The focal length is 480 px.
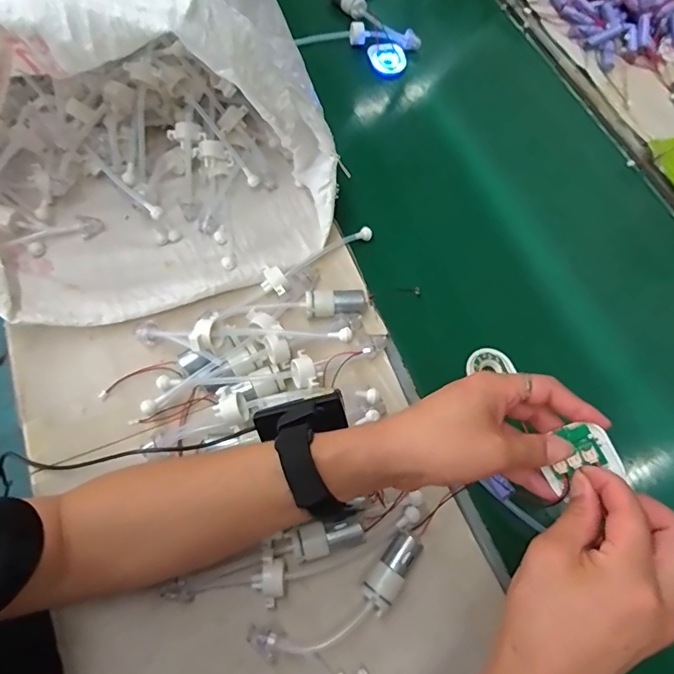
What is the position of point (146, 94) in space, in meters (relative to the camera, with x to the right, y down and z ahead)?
(-0.194, -0.246, 0.488)

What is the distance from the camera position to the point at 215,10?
36.4 centimetres

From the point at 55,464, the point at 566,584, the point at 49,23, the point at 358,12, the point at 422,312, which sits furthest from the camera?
the point at 358,12

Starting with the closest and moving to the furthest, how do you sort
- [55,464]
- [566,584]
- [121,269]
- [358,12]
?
[566,584] → [55,464] → [121,269] → [358,12]

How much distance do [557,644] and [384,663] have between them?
0.544 feet

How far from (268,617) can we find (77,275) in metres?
0.374

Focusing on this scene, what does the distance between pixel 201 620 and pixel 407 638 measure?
16.2cm

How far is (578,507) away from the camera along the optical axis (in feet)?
0.990

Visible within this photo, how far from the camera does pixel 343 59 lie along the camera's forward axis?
677mm

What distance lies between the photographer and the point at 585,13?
71.2cm

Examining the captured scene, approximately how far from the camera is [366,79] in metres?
0.666

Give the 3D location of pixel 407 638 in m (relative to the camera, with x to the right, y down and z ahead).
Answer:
(0.055, 0.236, 0.375)

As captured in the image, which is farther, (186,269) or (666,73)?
(666,73)

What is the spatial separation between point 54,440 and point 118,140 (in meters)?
0.327

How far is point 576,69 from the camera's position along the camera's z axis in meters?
0.686

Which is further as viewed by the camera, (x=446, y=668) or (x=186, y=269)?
(x=186, y=269)

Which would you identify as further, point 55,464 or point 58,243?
point 58,243

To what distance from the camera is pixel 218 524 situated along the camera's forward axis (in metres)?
0.315

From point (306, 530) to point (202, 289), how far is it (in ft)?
0.817

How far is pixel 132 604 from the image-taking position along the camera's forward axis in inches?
14.83

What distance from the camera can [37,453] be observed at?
0.426 meters

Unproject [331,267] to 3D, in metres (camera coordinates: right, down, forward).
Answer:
(-0.006, -0.073, 0.510)

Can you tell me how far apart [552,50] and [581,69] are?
5.5cm
